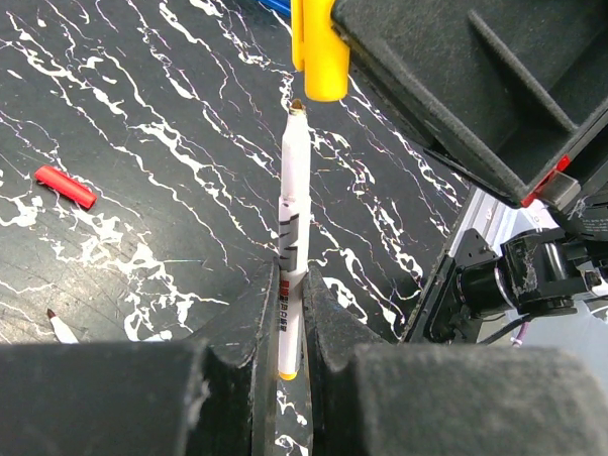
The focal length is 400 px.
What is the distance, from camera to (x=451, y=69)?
0.101m

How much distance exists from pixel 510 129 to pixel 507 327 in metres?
0.391

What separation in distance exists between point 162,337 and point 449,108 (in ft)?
0.850

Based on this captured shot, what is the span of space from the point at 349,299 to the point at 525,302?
7.07 inches

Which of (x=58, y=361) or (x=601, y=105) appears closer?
(x=58, y=361)

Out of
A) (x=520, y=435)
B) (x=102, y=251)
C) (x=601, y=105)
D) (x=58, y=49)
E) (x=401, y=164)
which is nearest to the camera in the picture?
(x=520, y=435)

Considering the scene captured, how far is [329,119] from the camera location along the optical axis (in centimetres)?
48.3

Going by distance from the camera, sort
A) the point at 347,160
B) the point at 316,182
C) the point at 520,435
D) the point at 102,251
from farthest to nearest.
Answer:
the point at 347,160, the point at 316,182, the point at 102,251, the point at 520,435

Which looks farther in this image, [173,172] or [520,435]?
[173,172]

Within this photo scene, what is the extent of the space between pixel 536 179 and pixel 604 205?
0.097 metres

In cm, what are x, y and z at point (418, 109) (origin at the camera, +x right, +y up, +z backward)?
(3.0, 3.1, -10.5)

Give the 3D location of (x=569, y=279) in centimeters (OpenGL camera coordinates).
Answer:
(25.3, -5.0, -38.0)

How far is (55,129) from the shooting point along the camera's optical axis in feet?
0.981

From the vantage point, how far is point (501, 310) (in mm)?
458

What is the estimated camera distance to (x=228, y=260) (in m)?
0.343

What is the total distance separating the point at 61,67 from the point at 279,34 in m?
0.262

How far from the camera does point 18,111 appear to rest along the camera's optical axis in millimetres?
289

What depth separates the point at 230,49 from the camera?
433mm

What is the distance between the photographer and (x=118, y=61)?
0.351 m

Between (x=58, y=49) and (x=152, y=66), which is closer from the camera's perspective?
(x=58, y=49)

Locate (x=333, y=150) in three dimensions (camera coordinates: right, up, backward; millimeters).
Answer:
(35, 91, -467)

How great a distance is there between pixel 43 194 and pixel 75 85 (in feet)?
0.336

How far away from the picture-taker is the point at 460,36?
97 millimetres
